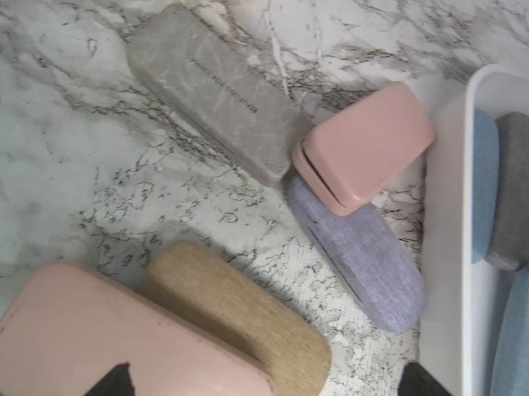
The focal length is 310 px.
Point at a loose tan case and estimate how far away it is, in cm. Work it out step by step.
Location: (239, 320)
Opposite edges: (156, 254), (323, 387)
Apparent span = √((323 - 156)² + (387 - 254)²) = 213 px
True span ≈ 15.6 cm
Distance from the camera = focal length × true span / apparent span = 310 × 15.6 / 213 = 22.7 cm
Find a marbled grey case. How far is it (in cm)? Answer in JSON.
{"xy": [215, 92], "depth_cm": 25.0}
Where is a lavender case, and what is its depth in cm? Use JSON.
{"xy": [358, 259], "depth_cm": 25.0}
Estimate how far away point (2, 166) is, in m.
0.233
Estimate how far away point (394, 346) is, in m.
0.286
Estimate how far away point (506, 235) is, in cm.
28.7
